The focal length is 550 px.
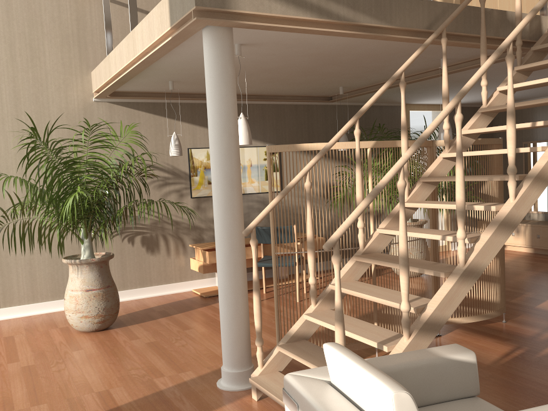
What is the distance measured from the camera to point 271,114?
756 centimetres

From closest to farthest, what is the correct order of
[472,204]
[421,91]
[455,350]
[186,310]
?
[455,350] < [472,204] < [186,310] < [421,91]

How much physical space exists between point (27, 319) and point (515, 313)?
5015 mm

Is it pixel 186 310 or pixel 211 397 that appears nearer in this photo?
pixel 211 397

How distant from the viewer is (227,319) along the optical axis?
3.73 m

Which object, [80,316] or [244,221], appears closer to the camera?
[80,316]

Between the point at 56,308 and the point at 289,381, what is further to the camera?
the point at 56,308

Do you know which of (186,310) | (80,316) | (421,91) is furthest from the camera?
(421,91)

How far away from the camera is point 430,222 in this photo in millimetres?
4545

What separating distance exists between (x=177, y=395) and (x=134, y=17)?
312cm

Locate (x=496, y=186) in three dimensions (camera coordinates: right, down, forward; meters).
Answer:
(1.91, -0.16, 4.74)

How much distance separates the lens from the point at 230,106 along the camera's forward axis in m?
3.66

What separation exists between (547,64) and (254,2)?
7.75 ft

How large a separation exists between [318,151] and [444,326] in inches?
143

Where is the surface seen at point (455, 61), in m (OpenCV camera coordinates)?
(1.85, -1.47, 5.66)

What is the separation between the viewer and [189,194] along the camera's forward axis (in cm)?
705

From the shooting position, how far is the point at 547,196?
872 cm

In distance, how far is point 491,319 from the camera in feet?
16.5

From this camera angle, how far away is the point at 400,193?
2.85 meters

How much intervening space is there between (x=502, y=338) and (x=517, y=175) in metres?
1.75

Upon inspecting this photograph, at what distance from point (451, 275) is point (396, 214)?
3.24ft

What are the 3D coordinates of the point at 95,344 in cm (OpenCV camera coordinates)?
(-160, 124, 496)

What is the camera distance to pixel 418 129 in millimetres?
8799
